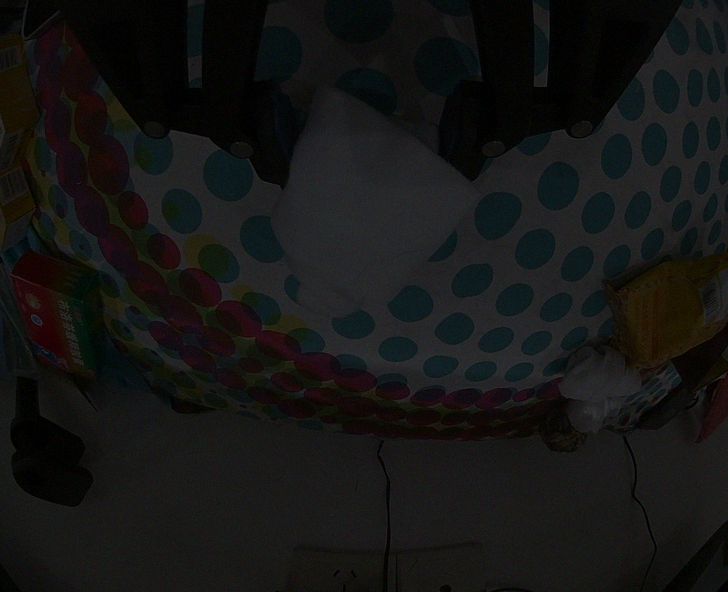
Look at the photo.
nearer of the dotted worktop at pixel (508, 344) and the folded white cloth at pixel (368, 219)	folded white cloth
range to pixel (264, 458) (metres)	0.241
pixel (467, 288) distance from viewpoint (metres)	0.158
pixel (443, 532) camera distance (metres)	0.214
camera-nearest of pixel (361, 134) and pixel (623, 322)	pixel (361, 134)
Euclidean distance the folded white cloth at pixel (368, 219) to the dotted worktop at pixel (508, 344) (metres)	0.151
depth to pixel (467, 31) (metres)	0.077
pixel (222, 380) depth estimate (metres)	0.220
